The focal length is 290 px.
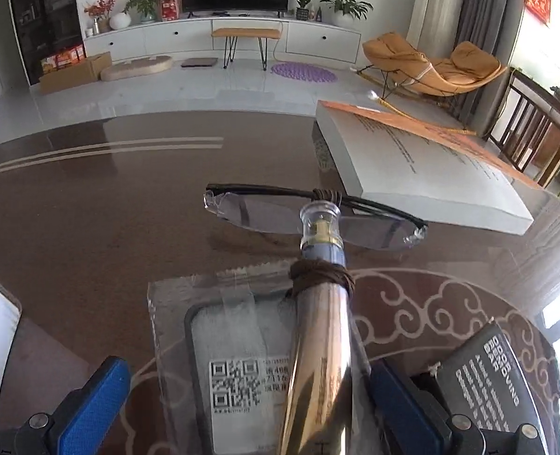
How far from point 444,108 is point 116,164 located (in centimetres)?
259.4

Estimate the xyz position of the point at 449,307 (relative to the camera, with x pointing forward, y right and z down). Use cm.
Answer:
(14.9, 10.4, 4.3)

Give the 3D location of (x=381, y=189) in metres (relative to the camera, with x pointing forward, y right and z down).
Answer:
(0.177, 0.065, -0.026)

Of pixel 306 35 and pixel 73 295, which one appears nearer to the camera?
pixel 73 295

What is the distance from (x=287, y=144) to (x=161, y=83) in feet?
6.45

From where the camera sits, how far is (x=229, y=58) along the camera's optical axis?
82.29 inches

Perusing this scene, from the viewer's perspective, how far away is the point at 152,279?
137 mm

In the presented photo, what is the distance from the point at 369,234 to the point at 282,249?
0.05 meters

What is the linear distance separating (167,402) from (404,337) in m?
0.12

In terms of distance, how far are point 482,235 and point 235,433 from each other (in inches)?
9.10

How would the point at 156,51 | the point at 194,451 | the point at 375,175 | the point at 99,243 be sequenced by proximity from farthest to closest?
the point at 156,51 → the point at 375,175 → the point at 99,243 → the point at 194,451

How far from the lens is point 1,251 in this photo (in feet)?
0.44

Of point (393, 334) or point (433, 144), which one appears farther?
point (433, 144)

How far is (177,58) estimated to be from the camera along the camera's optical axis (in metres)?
2.10

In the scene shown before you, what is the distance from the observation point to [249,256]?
15.5cm

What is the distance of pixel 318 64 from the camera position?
2.25 m

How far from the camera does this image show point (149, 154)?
214 mm

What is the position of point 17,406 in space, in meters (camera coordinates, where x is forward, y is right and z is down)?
(0.075, -0.129, 0.082)

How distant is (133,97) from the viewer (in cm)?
158.6

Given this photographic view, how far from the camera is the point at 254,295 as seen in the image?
0.14 metres

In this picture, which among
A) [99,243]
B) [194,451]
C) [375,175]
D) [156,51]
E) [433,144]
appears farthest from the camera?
[156,51]

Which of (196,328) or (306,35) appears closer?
(196,328)

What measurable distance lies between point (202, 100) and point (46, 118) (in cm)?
118.5
